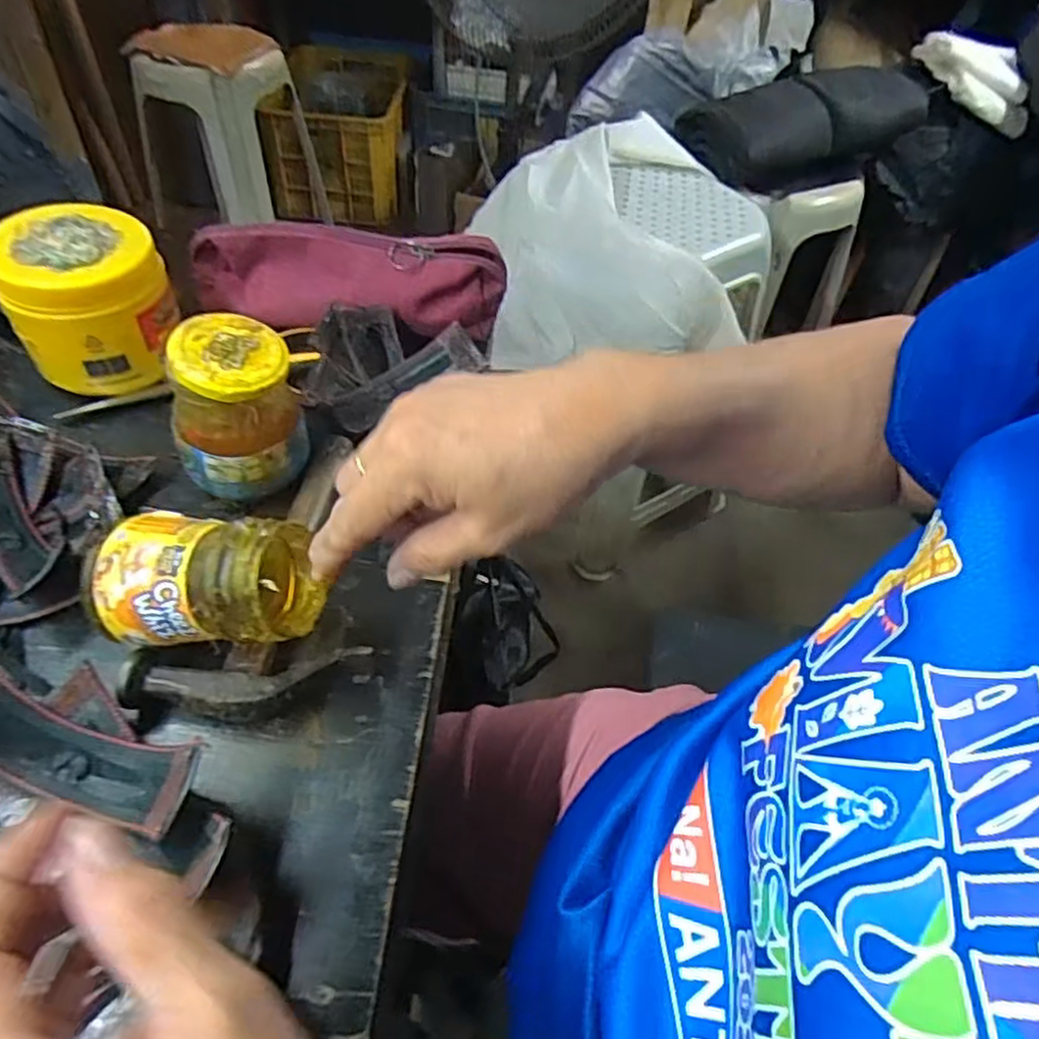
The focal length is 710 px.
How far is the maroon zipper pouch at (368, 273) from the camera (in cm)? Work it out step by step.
Opposite edges: (190, 269), (505, 289)
Physical size: about 23.4 cm
Size in pixels = sqrt((505 - 190)^2 + (289 - 269)^2) = 316 px
Depth = focal length * physical size / size in pixels = 710 * 23.4 / 316 = 52.6 cm
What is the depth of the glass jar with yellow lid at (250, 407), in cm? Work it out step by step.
Opposite edges: (241, 314), (241, 502)
Physical size: about 10.6 cm
Size in pixels = 502 - 314 = 188 px
Depth = focal length * physical size / size in pixels = 710 * 10.6 / 188 = 40.0 cm
